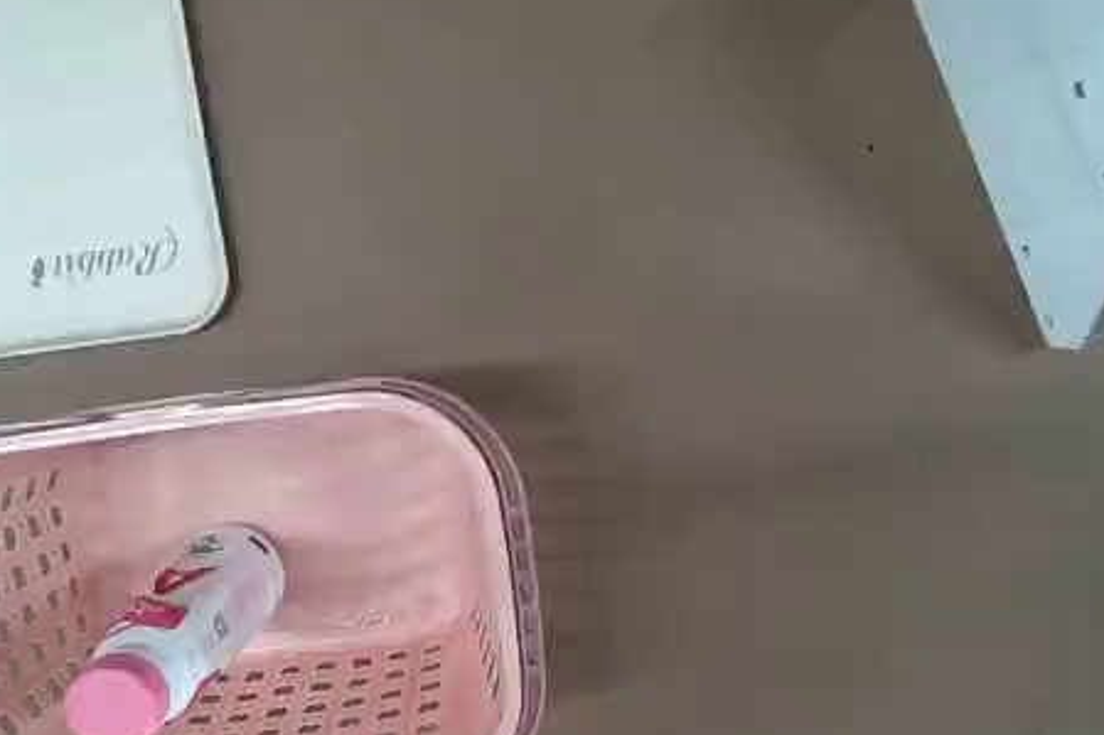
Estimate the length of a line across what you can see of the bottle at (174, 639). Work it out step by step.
Real size ≈ 4.9 cm
Endpoints: (136, 603), (213, 675)
Size in the image = √((213 - 136)² + (675 - 603)²) = 105 px
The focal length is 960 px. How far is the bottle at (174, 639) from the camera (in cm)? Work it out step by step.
Depth = focal length × real size / size in the image = 960 × 4.9 / 105 = 44.8 cm
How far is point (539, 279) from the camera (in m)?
0.558
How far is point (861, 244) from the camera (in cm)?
55.9
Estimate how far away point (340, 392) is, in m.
0.402
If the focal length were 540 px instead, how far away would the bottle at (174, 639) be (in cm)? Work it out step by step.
Depth = focal length × real size / size in the image = 540 × 4.9 / 105 = 25.2 cm
